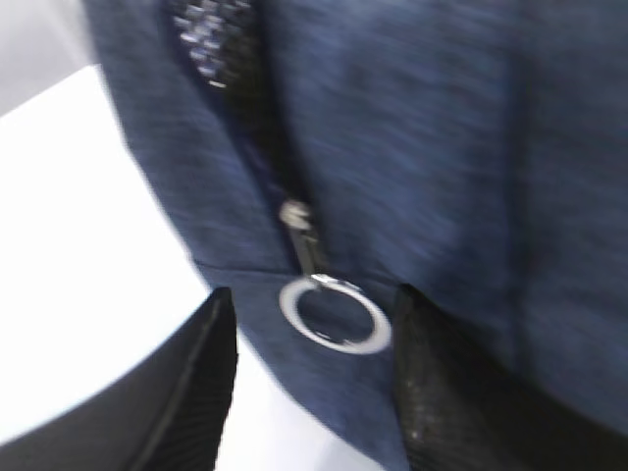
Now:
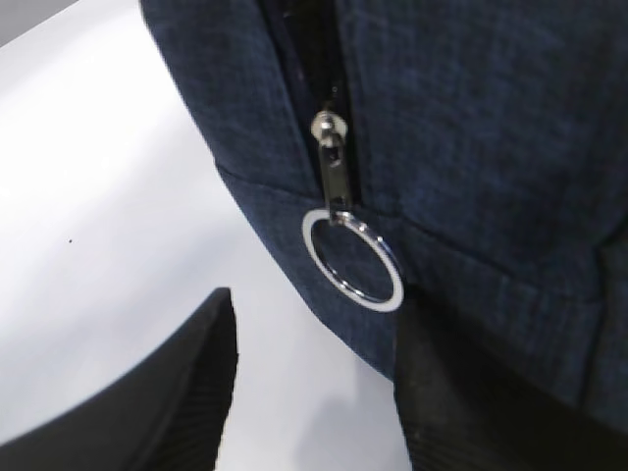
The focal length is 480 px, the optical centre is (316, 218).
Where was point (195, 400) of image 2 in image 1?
on the gripper
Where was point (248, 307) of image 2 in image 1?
hidden
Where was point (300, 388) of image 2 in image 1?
[276, 455]
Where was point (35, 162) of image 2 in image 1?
[16, 240]
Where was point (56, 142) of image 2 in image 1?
[37, 220]
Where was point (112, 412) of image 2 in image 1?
on the gripper
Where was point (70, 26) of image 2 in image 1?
[52, 108]
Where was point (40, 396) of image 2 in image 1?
out of view
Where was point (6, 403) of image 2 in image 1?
out of view
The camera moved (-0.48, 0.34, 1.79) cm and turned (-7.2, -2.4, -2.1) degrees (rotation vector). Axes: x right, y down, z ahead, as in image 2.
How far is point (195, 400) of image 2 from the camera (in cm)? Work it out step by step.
Same point in image 1: it moves with the camera, so can't triangulate
Estimated depth ≈ 8.4 cm
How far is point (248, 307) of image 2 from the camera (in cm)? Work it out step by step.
Same point in image 1: hidden, so can't triangulate
Estimated depth ≈ 22.3 cm
